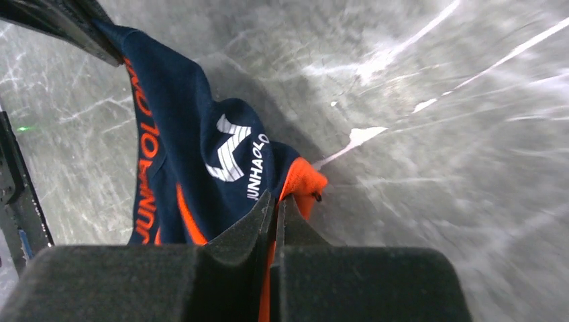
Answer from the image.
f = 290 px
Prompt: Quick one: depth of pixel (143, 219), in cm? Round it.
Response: about 26 centimeters

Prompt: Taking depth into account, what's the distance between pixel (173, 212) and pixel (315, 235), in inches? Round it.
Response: about 7 inches

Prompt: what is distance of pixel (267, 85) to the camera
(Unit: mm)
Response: about 201 millimeters

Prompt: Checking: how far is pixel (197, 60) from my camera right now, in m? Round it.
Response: about 0.23 meters

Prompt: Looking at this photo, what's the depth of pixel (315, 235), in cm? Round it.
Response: about 9 centimeters

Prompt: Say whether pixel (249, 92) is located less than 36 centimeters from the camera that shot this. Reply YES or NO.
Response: YES

